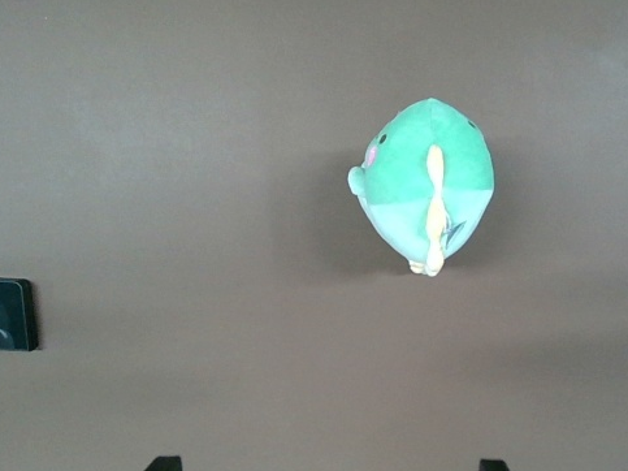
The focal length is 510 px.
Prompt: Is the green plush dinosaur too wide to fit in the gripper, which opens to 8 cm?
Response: yes

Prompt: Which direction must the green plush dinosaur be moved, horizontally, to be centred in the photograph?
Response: left

